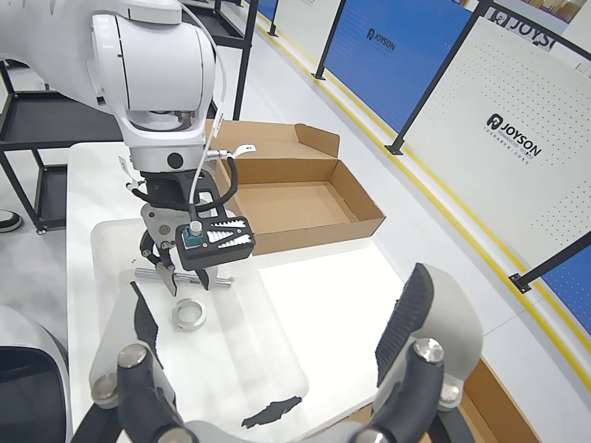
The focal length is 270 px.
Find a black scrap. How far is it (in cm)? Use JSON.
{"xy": [272, 410], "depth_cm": 28.7}
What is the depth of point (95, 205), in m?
0.480
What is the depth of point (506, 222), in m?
1.867
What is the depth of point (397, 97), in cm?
236.9
